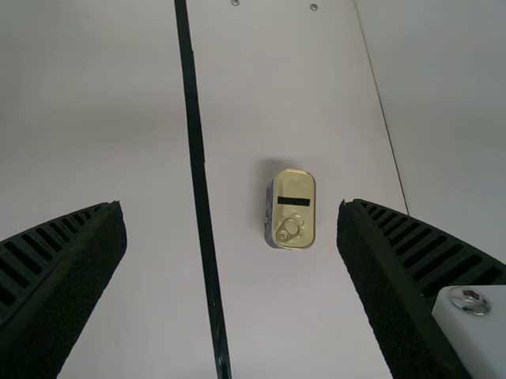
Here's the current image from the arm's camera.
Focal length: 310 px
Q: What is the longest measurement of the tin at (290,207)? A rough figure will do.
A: ~10 centimeters.
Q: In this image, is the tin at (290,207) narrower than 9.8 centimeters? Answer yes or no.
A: Yes.
